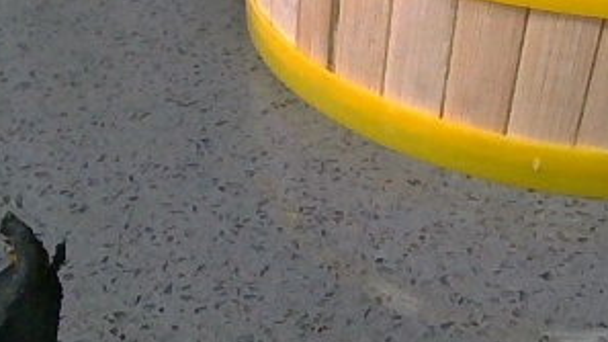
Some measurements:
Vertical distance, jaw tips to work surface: 63 mm.
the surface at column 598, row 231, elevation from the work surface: 0 mm.
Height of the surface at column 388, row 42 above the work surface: 33 mm.
